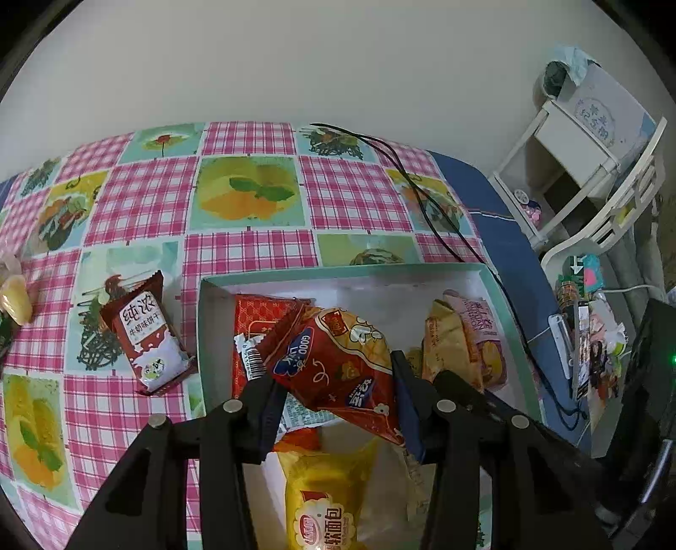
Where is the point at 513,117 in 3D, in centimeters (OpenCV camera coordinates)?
(39.3, -38.3, 37.7)

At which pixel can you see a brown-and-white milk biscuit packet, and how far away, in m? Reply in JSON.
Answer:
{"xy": [145, 334], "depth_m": 0.140}

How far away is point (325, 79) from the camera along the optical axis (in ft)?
0.943

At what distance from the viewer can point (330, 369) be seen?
0.101 m

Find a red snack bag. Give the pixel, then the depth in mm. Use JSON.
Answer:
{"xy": [334, 364], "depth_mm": 103}

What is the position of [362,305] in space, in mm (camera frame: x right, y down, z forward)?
(22, 13, 224)

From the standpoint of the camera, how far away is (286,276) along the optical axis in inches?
7.57

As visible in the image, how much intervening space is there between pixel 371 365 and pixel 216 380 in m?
0.113

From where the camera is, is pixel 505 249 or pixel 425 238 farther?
pixel 505 249

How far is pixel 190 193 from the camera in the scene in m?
0.225

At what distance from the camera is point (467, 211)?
36.2 cm

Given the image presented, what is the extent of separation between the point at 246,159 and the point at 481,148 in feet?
1.641

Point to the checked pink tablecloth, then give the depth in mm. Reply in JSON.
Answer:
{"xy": [249, 199], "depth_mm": 243}

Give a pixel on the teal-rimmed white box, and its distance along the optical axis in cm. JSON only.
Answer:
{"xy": [338, 269], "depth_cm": 20.6}

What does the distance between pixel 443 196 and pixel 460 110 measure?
0.209m

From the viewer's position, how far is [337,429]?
0.558 feet

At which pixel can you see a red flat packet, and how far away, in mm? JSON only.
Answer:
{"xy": [253, 317], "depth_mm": 181}

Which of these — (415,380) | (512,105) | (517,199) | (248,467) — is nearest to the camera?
(415,380)

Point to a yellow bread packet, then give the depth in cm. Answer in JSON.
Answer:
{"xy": [324, 507], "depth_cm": 10.3}

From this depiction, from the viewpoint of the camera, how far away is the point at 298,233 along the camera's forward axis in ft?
0.804

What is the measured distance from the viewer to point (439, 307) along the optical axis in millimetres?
167

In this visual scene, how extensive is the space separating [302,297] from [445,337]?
113 mm
